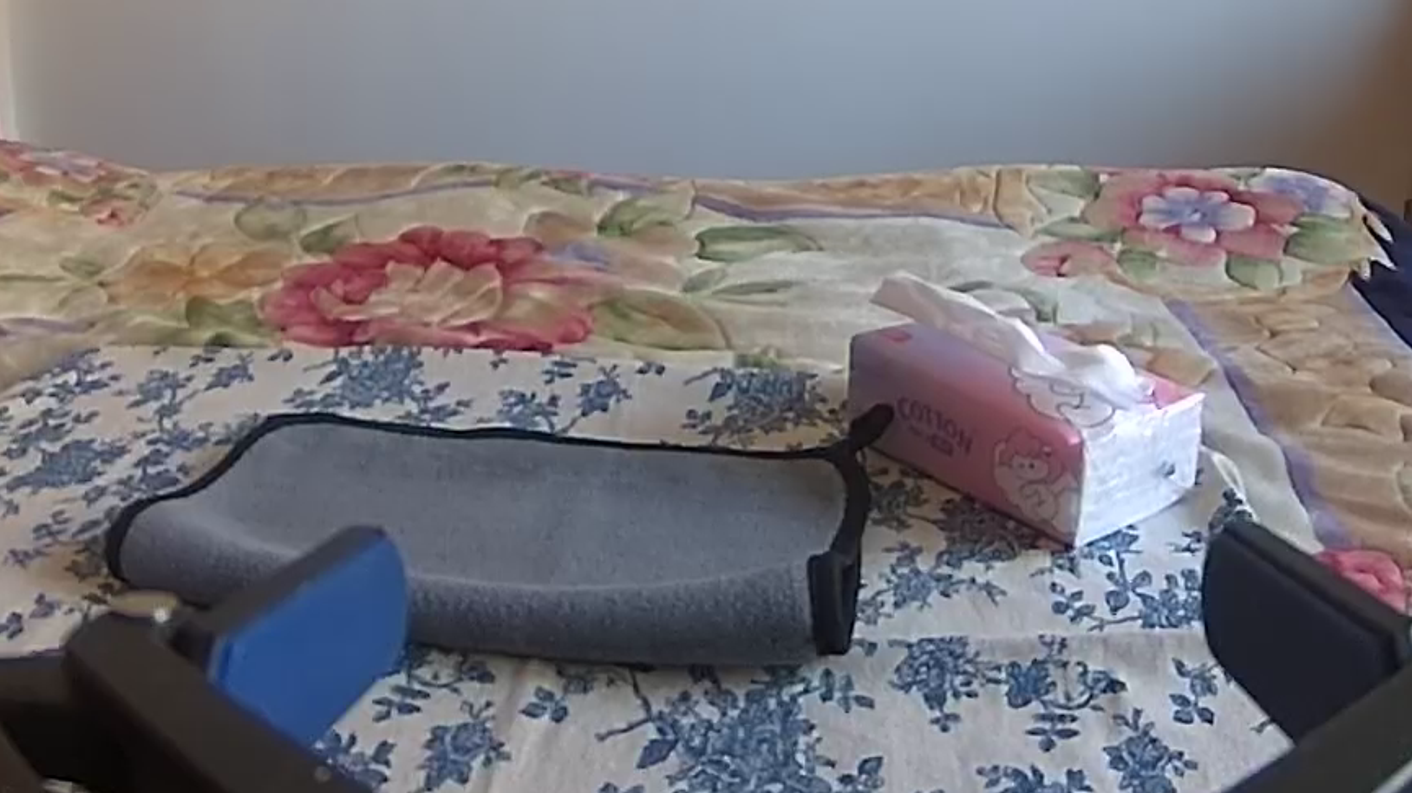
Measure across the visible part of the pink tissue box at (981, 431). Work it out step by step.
True size ≈ 16.7 cm
Edges: (849, 402), (1193, 479)
Size in the image = √((1193 − 849)² + (479 − 402)²) = 353 px
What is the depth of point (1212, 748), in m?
0.36
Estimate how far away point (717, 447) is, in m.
0.58
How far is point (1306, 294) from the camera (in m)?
0.87
